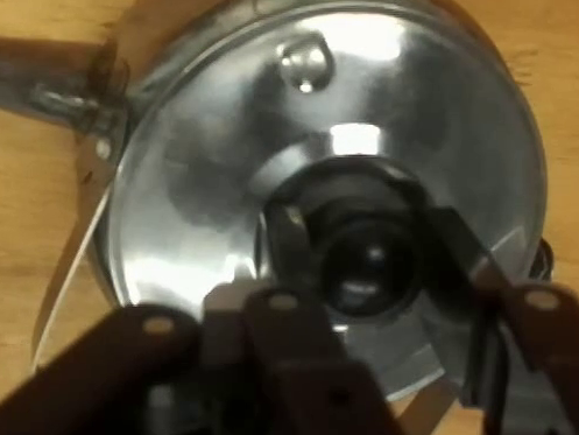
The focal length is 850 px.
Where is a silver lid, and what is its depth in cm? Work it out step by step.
Location: (343, 70)
Endpoints: (117, 161), (529, 111)
Apparent size = √((529 - 117)² + (161 - 111)²) = 415 px
Actual size ≈ 8.6 cm
Depth = focal length · actual size / apparent size = 850 · 8.6 / 415 = 17.6 cm
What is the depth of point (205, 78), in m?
0.165
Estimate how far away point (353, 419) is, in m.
0.093
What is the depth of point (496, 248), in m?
0.187
